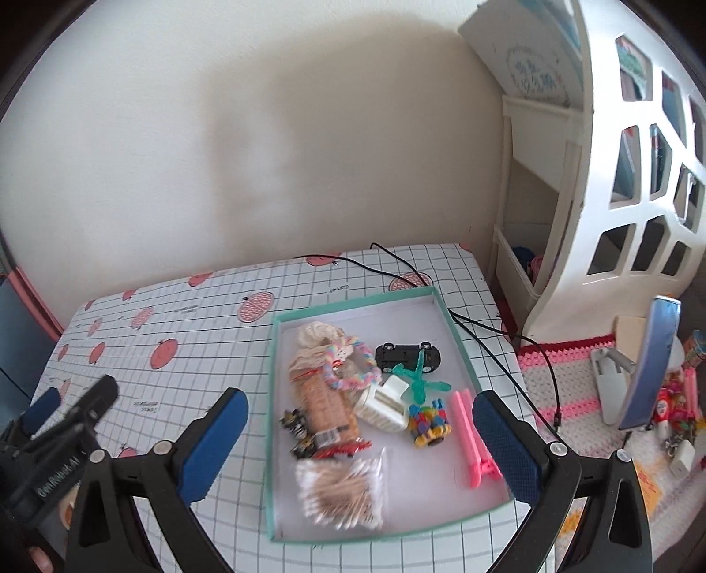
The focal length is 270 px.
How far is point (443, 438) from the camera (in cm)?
23.4
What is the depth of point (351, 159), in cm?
43.8
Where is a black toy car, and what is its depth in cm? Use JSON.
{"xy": [388, 355], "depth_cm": 30.6}
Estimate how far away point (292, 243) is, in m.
0.571
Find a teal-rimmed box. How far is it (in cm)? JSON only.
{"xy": [427, 291], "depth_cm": 37.3}
